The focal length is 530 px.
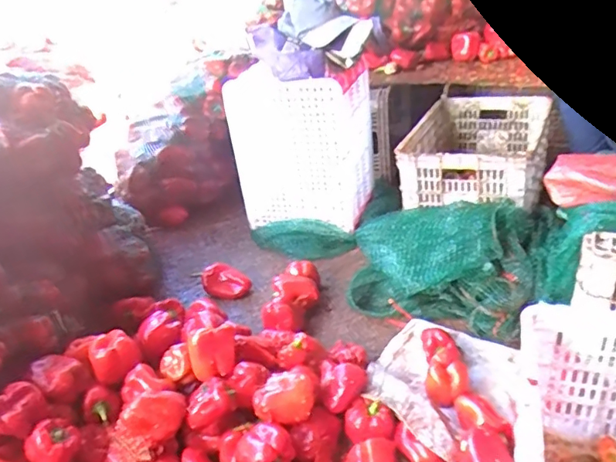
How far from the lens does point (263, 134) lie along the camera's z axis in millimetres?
1583

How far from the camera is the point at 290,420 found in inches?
37.33

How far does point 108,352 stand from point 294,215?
78.1cm

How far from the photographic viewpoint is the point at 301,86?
1.461 m

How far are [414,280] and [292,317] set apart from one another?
0.301 metres

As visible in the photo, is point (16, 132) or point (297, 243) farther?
point (297, 243)

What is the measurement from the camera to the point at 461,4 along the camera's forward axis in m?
1.958

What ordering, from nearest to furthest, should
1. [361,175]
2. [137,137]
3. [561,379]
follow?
[561,379], [361,175], [137,137]

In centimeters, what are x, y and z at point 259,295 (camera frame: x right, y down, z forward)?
(-13.2, 17.5, 144.5)

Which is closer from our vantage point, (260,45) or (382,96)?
(260,45)

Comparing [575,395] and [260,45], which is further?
[260,45]

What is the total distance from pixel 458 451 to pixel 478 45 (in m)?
1.519

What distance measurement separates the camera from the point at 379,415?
97.1 centimetres

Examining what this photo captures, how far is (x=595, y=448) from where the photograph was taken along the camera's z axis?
922 millimetres

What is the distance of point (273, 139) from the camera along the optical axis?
1580 mm

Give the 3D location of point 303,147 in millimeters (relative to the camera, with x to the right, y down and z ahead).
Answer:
(-13, -242, 1552)

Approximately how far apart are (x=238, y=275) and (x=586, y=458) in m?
0.922

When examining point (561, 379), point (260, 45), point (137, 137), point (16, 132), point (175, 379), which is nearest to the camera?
point (561, 379)

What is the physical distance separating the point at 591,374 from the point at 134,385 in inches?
31.99

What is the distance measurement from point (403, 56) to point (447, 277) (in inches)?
41.57

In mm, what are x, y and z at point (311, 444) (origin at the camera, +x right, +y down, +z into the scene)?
(7, 382, 953)

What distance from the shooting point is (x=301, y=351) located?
3.547 feet

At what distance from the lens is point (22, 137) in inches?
47.88
